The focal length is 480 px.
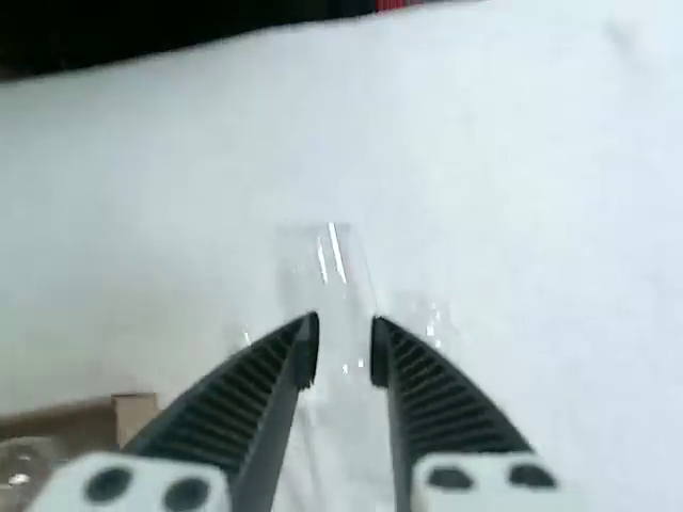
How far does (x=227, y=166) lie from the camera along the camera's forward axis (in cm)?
32.1

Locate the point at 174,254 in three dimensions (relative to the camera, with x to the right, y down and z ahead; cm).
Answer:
(-10.3, 0.3, 31.0)

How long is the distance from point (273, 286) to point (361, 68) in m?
0.158

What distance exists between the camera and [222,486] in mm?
71

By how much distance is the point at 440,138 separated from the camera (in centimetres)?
31.3

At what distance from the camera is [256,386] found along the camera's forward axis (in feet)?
0.330

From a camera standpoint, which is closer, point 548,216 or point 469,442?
point 469,442

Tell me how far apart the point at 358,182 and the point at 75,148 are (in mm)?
195

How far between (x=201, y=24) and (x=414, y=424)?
34.5 cm

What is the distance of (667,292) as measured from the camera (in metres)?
0.280

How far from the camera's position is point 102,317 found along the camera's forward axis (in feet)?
1.000

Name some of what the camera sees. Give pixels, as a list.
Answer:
- clear bottle [329, 257]

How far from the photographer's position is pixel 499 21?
32.7cm

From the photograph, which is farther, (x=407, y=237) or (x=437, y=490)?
(x=407, y=237)

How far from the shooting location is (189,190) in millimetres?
319

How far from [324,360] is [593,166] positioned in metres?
0.203

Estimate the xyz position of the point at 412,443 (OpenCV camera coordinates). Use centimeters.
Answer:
(1.4, 3.4, 8.6)

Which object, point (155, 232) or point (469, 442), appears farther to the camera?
point (155, 232)
